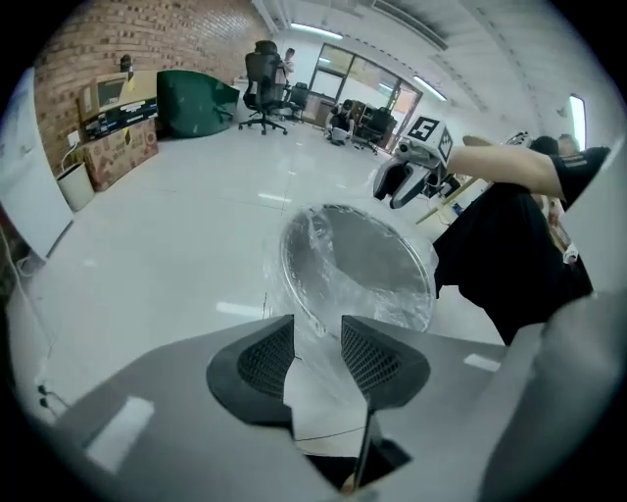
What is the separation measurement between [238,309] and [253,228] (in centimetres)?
31.4

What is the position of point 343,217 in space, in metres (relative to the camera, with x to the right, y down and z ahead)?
(0.052, -0.056, 0.276)

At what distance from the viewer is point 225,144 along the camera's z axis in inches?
42.36

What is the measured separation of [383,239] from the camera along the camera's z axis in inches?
10.99

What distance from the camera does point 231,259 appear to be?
0.448m

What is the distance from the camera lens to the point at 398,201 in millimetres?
247

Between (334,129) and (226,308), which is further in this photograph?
(334,129)

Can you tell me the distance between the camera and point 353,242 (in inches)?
11.52

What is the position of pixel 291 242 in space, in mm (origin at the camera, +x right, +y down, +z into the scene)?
(-33, -5, 195)

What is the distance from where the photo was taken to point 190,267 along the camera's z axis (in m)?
0.381

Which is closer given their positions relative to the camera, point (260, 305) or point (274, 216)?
point (260, 305)

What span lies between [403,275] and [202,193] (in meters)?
0.856

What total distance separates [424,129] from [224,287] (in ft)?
1.988

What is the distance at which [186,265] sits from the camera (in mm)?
380

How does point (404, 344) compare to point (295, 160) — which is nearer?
point (404, 344)

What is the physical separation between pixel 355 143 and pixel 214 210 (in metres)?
3.777

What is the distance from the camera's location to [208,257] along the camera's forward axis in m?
0.423
